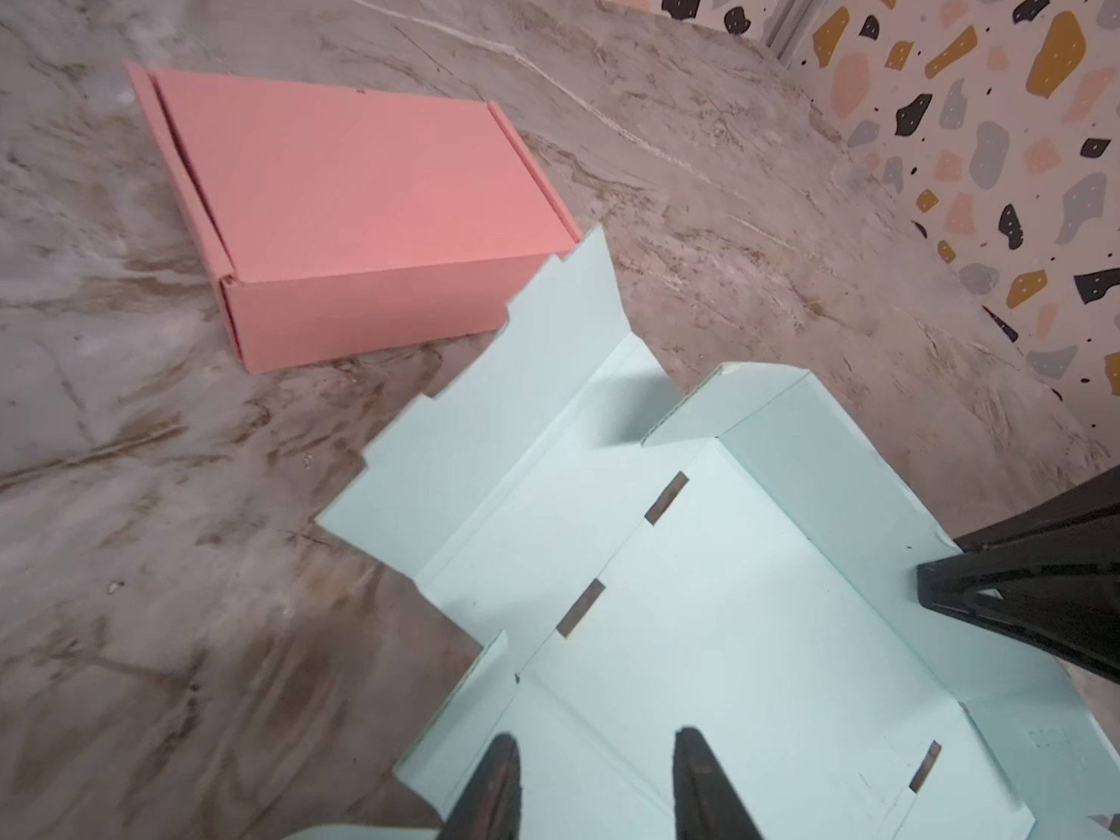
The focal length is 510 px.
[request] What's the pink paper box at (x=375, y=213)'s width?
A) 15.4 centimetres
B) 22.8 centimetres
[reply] A
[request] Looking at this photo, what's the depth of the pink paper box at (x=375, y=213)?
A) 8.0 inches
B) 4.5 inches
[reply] A
